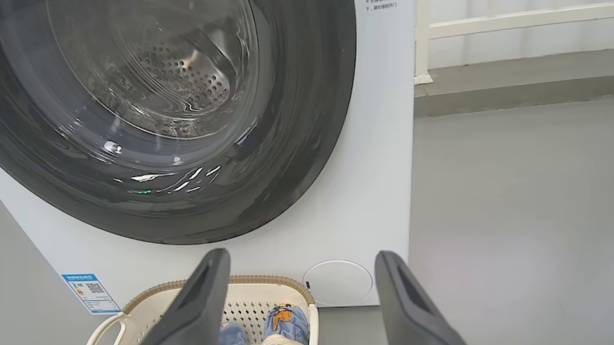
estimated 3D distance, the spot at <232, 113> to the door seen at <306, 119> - 11.7 centimeters
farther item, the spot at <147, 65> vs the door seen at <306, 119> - the spot at <147, 65>
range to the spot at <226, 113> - 46.1 centimeters
